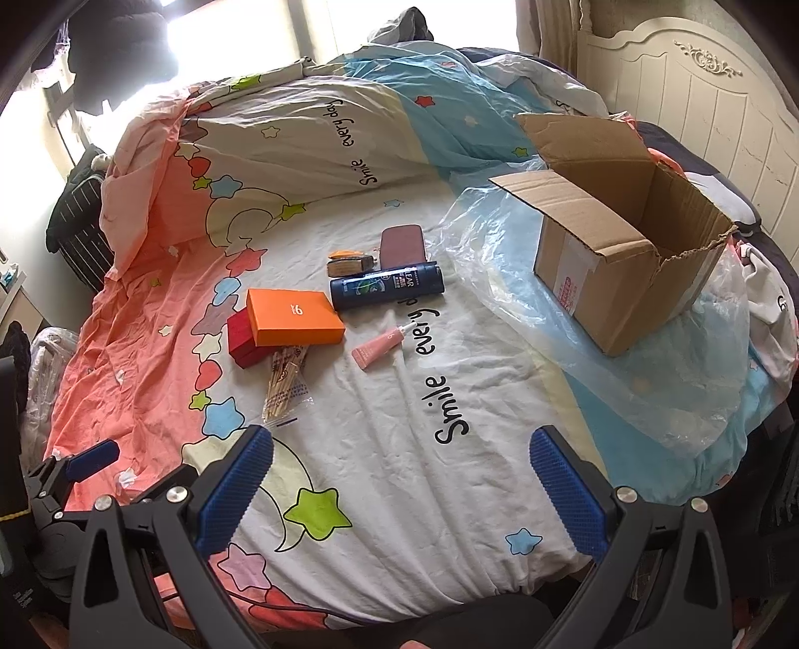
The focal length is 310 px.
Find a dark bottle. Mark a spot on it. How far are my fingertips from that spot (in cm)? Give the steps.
Where the fingertips would meet: at (402, 426), depth ≈ 12.9 cm
Dark bottle: at (417, 280), depth ≈ 35.7 cm
Ahead = object depth − fingertip depth = 35.7 − 12.9 = 22.8 cm
Right of the fingertips ≈ 1.9 cm
Down from the fingertips ≈ -10.9 cm
Total distance = √(ahead² + right² + down²) = √(22.8² + 1.9² + (-10.9)²) = 25.3 cm
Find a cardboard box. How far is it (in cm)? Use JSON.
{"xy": [284, 318], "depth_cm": 30.3}
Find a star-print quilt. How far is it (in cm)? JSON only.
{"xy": [400, 498], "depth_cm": 24.5}
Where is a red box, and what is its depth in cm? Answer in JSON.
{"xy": [242, 348], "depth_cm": 32.5}
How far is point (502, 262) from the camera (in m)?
0.39
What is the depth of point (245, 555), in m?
0.22
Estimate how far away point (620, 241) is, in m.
0.17
